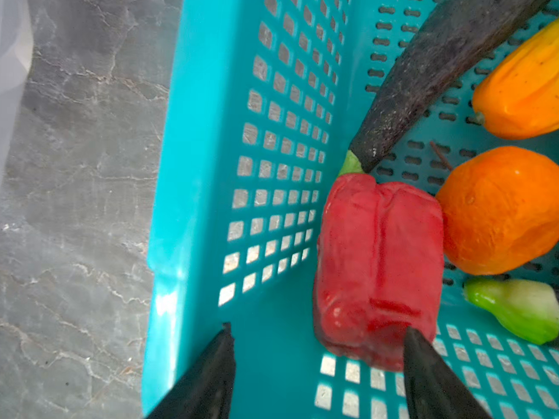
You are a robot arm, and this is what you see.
Prompt: Is the red toy pepper found on the right side of the jaws from the camera's view? Return a boolean.
Response: true

Prompt: How far should the end effector advance along its axis to be level with the red toy pepper?
Response: approximately 24 mm

Prompt: Please tell me how far I should go up or down in the tool frame to center on the red toy pepper.
Response: up by 12 mm

